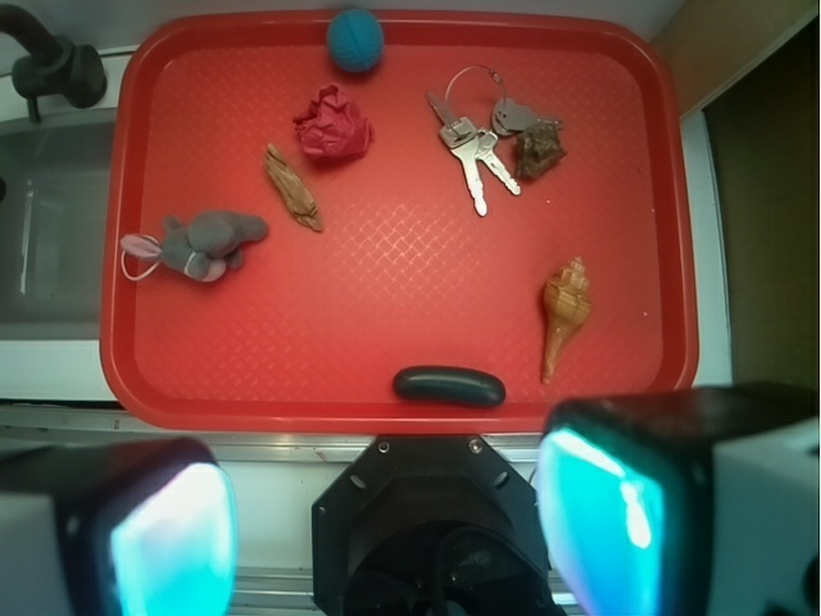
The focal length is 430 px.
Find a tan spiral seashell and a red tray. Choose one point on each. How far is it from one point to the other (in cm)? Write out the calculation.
Tan spiral seashell: at (565, 315), depth ≈ 27.7 cm
Red tray: at (385, 385), depth ≈ 28.8 cm
Gap in the image plane ≈ 12.8 cm
Depth gap = 28.8 - 27.7 = 1.1 cm
Straight-line distance = sqrt(gap in the image plane^2 + depth gap^2) = sqrt(12.8^2 + 1.1^2) = 12.8 cm
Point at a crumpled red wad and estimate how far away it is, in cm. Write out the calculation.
Position in the image: (331, 127)
Edges: (308, 106), (359, 157)
Span in pixels = sqrt((359 - 308)^2 + (157 - 106)^2) = 72 px
Actual span ≈ 4.6 cm
Depth = focal length * actual span / span in pixels = 430 * 4.6 / 72 = 27.5 cm
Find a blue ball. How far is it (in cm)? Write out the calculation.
Position in the image: (355, 39)
Edges: (327, 41), (384, 41)
Span in pixels = 384 - 327 = 57 px
Actual span ≈ 3.9 cm
Depth = focal length * actual span / span in pixels = 430 * 3.9 / 57 = 29.4 cm
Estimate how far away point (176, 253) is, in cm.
26.3
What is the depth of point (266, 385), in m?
0.29
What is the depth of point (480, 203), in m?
0.30
